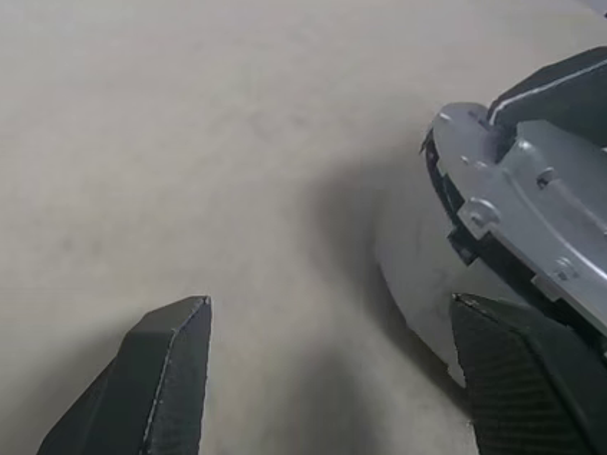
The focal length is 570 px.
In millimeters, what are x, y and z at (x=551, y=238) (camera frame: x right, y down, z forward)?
(46, 2, 108)

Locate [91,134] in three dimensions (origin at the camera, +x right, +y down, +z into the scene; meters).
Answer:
(-0.054, -0.024, 0.142)

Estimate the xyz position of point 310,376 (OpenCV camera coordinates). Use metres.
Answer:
(0.001, 0.031, 0.115)

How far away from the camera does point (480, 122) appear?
13.2 centimetres

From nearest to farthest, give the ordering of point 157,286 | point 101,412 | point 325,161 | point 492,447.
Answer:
point 101,412
point 492,447
point 157,286
point 325,161

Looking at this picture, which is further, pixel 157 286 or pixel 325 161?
pixel 325 161

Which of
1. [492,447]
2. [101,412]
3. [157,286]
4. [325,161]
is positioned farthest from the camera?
[325,161]

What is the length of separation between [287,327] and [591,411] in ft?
0.220

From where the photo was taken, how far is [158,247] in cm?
12.5

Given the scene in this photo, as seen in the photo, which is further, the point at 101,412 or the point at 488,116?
the point at 488,116

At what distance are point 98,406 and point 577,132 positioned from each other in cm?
13.0

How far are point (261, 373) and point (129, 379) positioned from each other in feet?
0.150

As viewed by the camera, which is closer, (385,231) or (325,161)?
(385,231)

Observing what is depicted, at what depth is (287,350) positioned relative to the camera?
4.61 inches

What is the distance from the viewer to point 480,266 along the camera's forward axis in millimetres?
108

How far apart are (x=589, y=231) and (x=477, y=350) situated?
0.121 feet

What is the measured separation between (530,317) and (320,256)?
67 millimetres

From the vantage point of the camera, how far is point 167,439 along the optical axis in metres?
0.067

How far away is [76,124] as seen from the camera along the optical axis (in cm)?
14.2

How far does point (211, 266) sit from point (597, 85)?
9.9 centimetres

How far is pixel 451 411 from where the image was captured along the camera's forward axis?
12.3 cm

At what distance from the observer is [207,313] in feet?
0.327

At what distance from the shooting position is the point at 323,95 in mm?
204
